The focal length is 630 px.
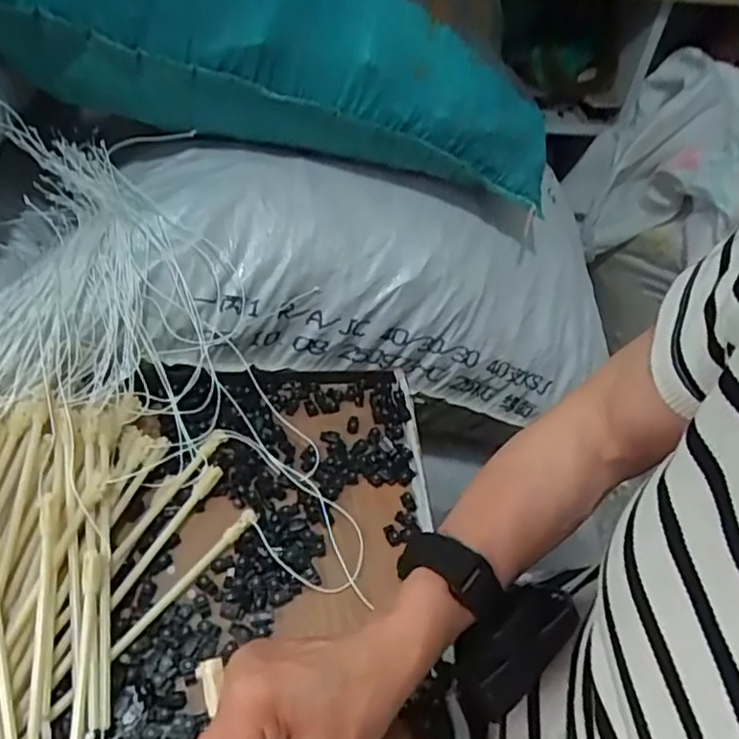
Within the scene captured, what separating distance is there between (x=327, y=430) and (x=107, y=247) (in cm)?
22.8

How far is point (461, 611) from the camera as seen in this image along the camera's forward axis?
0.32 meters

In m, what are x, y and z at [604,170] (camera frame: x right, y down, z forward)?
(0.485, -0.411, 1.300)

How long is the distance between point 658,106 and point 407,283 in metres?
0.94

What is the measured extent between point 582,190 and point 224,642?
1.22 meters

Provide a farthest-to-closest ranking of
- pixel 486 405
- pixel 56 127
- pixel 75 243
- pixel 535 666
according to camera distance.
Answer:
1. pixel 486 405
2. pixel 56 127
3. pixel 75 243
4. pixel 535 666

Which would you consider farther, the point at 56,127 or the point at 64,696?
the point at 56,127

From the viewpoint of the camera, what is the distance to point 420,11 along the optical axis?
0.53 metres

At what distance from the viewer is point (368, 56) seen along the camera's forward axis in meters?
0.53

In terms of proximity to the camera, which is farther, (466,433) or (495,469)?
(466,433)

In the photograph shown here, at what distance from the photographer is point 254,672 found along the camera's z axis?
0.28m

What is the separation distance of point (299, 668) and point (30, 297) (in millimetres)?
340

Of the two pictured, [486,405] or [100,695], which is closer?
[100,695]

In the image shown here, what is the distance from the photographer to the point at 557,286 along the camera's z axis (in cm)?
71.9

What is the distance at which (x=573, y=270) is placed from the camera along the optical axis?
0.75 metres

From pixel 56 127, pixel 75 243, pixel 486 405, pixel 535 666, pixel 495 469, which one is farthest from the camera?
pixel 486 405

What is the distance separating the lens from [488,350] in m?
0.66

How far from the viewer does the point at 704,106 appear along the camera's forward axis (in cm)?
118.6

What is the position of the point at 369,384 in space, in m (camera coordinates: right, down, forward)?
(0.000, 0.013, 0.537)

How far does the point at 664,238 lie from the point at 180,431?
3.637 ft

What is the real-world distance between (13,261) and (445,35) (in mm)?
427

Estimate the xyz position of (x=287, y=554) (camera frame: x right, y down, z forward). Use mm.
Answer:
(-56, 126, 429)

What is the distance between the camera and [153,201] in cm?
53.1
